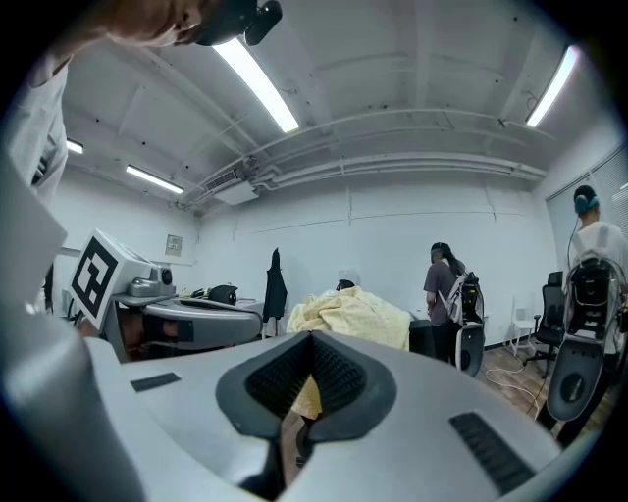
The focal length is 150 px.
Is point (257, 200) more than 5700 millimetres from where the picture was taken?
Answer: no
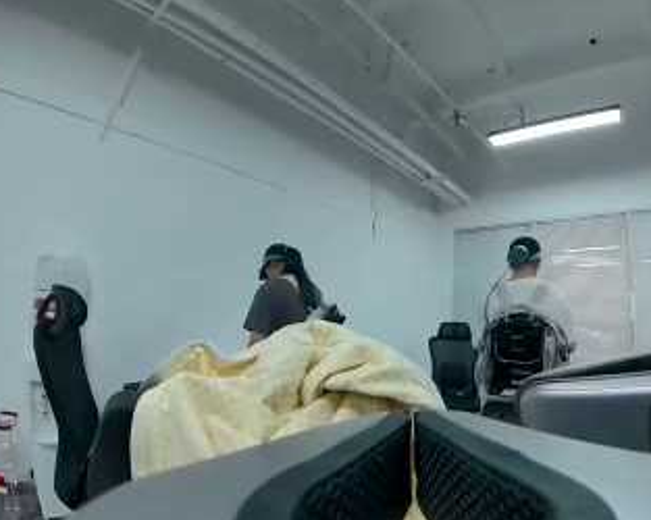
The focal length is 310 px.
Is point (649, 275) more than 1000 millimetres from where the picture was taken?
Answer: yes
